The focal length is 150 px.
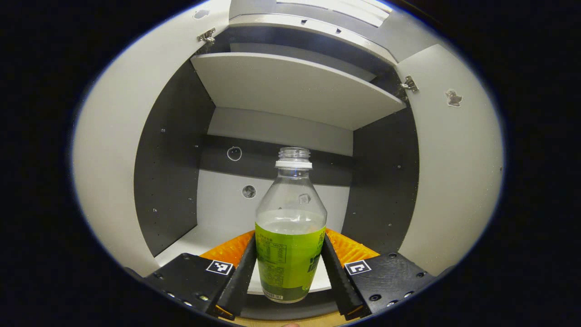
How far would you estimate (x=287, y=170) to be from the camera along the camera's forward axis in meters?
0.119

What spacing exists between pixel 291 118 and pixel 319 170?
0.641 ft

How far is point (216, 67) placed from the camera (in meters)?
0.199

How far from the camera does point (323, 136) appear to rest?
0.435m

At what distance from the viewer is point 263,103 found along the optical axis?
0.354 metres

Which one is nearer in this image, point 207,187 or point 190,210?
point 190,210

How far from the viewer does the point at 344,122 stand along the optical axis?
409 mm

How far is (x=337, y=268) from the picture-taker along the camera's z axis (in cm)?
7.1

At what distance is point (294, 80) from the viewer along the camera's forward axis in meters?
0.248

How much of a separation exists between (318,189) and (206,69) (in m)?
0.457

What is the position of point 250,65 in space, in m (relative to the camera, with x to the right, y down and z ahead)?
(-0.074, -0.212, 0.202)

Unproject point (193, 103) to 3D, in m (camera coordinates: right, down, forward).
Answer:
(-0.209, -0.152, 0.236)

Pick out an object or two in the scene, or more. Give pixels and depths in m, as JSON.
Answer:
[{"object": "bottle", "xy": [290, 227], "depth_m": 0.099}]

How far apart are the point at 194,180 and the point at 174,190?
0.104 meters

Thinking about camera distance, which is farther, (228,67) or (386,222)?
(386,222)

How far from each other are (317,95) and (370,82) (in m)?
0.240

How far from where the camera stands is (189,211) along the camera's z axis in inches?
11.47

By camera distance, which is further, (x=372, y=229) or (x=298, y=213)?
(x=372, y=229)
